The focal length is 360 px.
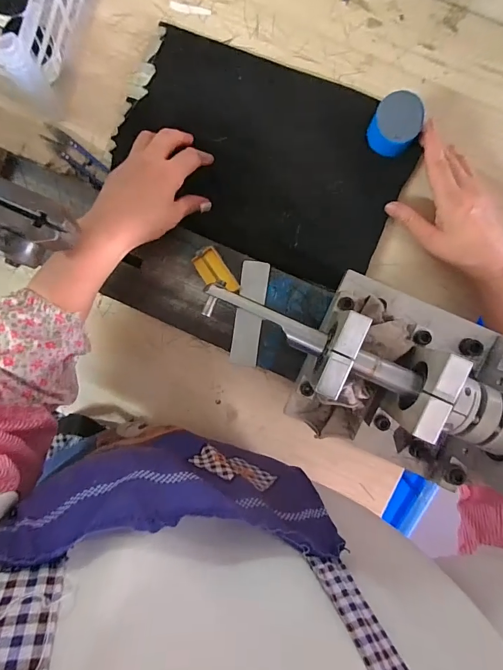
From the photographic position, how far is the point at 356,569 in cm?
25.2

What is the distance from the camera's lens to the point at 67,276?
1.019 feet

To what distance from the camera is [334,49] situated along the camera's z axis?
404mm

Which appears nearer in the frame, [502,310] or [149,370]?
[502,310]

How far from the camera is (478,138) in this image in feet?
1.329

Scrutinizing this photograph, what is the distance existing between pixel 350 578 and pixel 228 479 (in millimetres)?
106

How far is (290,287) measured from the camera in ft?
1.240

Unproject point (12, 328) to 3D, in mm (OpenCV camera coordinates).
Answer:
(-195, -6, 297)

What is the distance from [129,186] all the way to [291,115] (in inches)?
8.08

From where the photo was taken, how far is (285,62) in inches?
15.96

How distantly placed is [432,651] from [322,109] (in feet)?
1.557

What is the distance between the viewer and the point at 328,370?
24.1 centimetres

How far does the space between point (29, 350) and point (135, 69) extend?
33.6cm

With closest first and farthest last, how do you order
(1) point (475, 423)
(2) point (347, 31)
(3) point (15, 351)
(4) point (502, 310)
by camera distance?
1. (1) point (475, 423)
2. (3) point (15, 351)
3. (4) point (502, 310)
4. (2) point (347, 31)

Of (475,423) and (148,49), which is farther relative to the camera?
(148,49)

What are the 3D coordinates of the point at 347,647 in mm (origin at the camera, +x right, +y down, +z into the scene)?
(52, 169, 197)

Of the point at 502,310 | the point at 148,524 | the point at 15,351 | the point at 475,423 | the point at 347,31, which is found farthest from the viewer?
the point at 347,31

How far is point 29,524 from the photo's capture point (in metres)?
0.205

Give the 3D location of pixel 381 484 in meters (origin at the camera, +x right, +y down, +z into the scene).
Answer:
(0.149, 0.172, 0.418)

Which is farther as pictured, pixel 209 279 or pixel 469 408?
pixel 209 279

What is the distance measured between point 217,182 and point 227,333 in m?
0.173

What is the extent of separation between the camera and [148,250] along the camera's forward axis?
385 millimetres

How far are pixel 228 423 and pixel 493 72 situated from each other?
1.603 feet
